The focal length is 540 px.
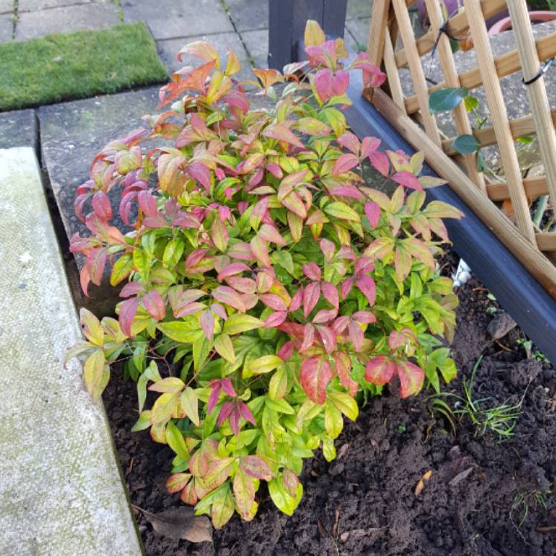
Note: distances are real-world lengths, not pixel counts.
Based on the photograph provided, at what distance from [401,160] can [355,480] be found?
94 cm

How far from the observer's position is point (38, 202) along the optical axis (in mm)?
1951

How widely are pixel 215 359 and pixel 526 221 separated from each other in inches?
37.7

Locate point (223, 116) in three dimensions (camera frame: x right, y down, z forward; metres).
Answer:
(-0.14, -0.41, 1.37)

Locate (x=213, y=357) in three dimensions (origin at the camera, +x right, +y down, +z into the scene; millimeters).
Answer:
(-191, 235, 1598)

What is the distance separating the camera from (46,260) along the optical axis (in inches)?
70.2

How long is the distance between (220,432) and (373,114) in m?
1.35

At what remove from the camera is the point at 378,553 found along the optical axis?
1.49 metres

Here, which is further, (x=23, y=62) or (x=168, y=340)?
(x=23, y=62)

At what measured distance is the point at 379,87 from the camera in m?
2.06

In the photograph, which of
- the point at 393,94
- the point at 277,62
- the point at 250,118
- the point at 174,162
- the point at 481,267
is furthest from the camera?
the point at 277,62

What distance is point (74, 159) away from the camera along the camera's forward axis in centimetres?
207

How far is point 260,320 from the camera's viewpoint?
1148 millimetres

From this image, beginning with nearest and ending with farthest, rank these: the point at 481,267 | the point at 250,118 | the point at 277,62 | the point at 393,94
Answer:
the point at 250,118, the point at 481,267, the point at 393,94, the point at 277,62

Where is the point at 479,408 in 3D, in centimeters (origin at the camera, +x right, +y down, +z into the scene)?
(66, 43, 177)

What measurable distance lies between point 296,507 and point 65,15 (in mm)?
3338

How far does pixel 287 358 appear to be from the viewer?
122cm

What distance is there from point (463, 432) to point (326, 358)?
83 centimetres

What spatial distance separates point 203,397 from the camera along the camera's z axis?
1267 millimetres

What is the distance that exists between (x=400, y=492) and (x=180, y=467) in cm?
66

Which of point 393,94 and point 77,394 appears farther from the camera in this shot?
point 393,94

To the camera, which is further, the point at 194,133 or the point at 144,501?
the point at 144,501

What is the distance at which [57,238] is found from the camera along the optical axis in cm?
186
